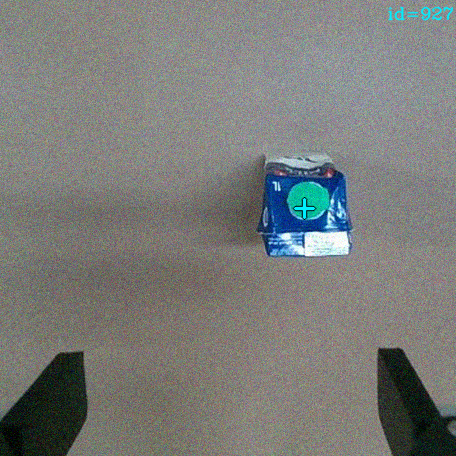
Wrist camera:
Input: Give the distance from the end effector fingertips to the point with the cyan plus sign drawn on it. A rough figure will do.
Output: 268 millimeters
